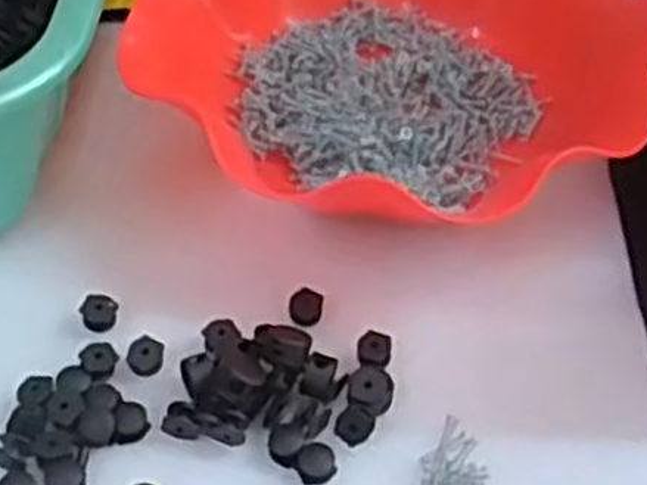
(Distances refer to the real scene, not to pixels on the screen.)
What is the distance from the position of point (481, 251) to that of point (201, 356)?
0.13 metres

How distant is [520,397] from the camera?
1.316 feet

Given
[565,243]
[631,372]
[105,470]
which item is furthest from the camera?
[565,243]

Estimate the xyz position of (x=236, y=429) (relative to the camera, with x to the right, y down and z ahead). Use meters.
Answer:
(-0.031, 0.066, 0.378)

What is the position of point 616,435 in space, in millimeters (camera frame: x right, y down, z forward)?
(107, 71, 392)

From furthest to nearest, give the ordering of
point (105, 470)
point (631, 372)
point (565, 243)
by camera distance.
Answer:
point (565, 243), point (631, 372), point (105, 470)

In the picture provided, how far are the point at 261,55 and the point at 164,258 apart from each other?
126 millimetres

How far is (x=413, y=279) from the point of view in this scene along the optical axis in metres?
0.43

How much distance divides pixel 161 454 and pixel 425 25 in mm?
260

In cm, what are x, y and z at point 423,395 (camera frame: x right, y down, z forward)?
(3.7, 5.7, 39.8)

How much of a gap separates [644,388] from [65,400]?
0.22m

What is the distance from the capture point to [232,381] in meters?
0.38

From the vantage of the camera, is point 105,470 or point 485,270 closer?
point 105,470

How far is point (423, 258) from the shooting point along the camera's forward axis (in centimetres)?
44.2

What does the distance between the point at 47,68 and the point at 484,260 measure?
0.19 metres

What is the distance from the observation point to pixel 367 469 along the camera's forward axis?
0.38 m

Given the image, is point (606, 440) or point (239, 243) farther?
point (239, 243)

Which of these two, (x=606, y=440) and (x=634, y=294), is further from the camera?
(x=634, y=294)

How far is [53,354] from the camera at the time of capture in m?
0.40

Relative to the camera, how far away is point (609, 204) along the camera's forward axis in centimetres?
47.1

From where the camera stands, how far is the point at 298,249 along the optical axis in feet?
1.43

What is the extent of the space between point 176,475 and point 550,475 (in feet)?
0.43

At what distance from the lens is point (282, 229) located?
1.457ft
